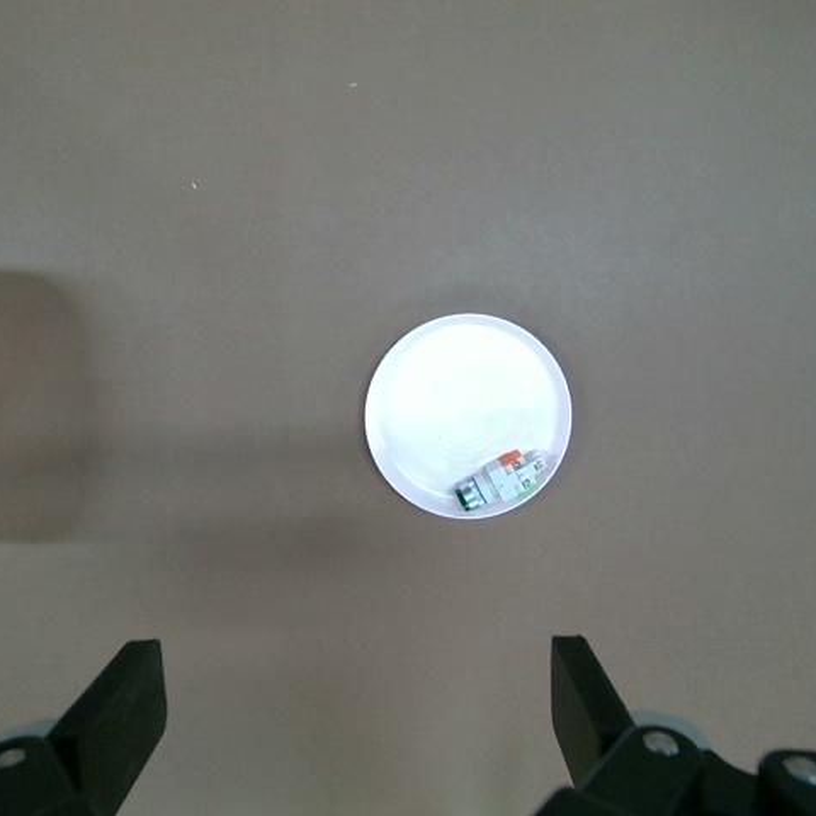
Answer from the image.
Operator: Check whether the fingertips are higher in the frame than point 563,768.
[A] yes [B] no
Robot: [A] yes
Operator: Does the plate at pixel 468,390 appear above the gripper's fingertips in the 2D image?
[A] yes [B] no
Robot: [A] yes
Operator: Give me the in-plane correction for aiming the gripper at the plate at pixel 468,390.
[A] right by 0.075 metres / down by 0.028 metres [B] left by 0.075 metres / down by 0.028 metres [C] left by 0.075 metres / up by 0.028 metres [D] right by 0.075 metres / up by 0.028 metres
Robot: [D] right by 0.075 metres / up by 0.028 metres
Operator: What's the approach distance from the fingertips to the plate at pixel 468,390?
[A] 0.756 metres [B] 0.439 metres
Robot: [B] 0.439 metres
